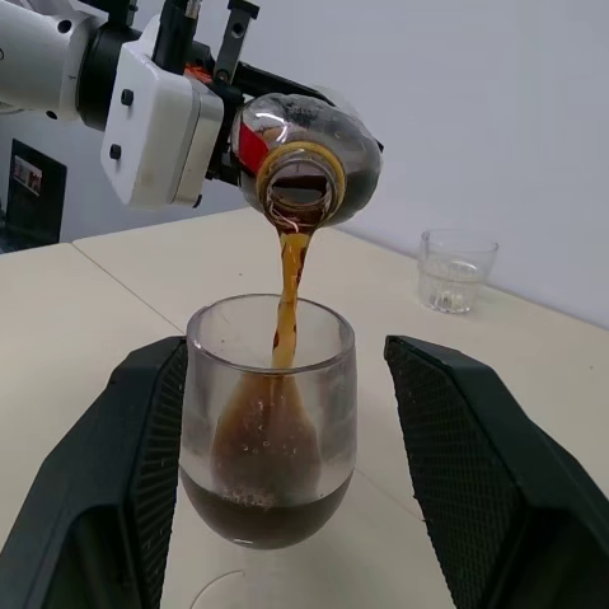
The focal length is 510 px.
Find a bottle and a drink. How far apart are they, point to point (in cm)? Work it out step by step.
Bottle: pixel (309, 158), depth ≈ 16.7 cm
Drink: pixel (252, 523), depth ≈ 16.5 cm
Gap across the image ≈ 12.2 cm
Depth gap = 16.7 - 16.5 = 0.2 cm
Distance = √(gap across the image² + depth gap²) = √(12.2² + 0.2²) = 12.2 cm
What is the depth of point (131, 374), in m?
0.077
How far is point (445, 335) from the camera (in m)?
0.538
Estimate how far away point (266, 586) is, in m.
0.262
